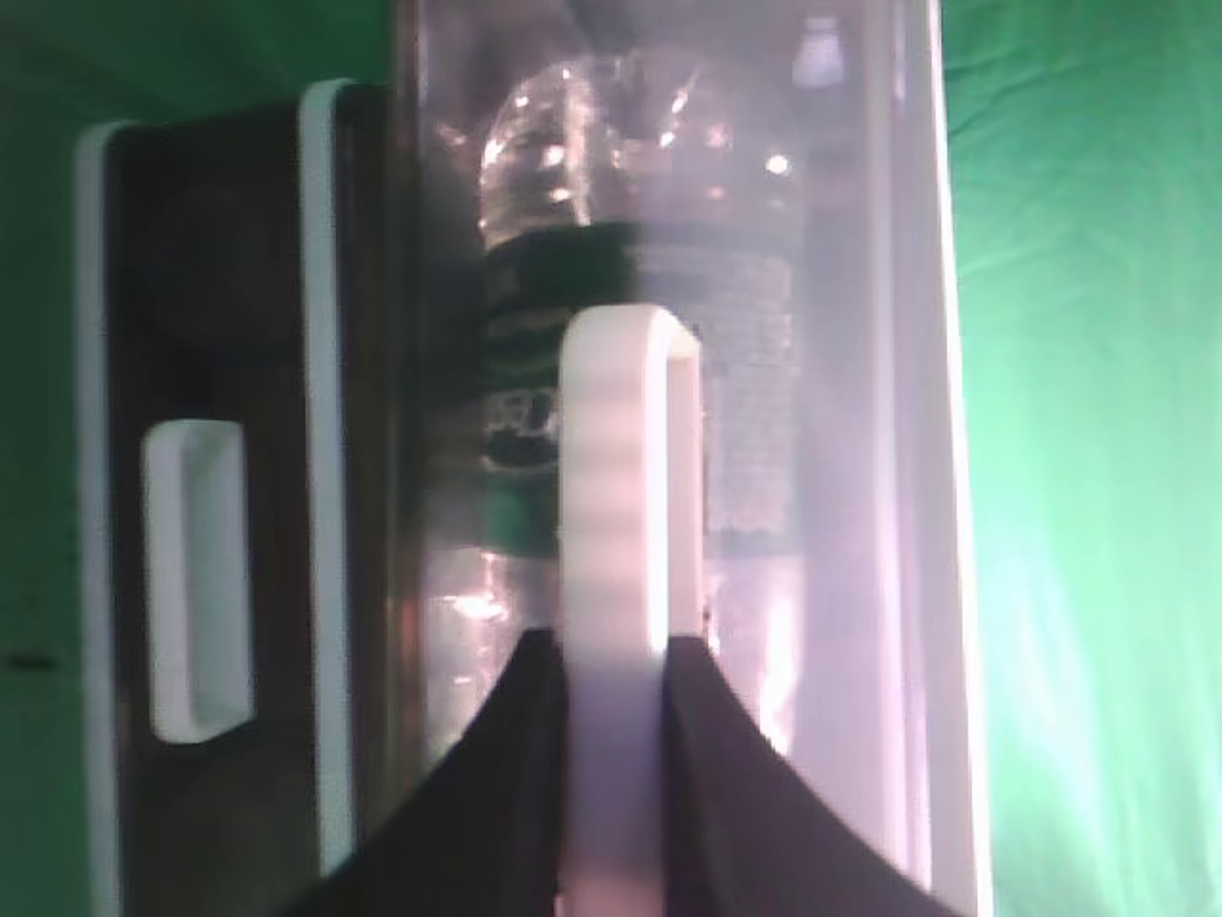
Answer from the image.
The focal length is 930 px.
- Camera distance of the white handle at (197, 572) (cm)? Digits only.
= 29.0
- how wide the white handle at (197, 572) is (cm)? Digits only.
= 3.2
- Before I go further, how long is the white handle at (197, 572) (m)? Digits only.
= 0.096
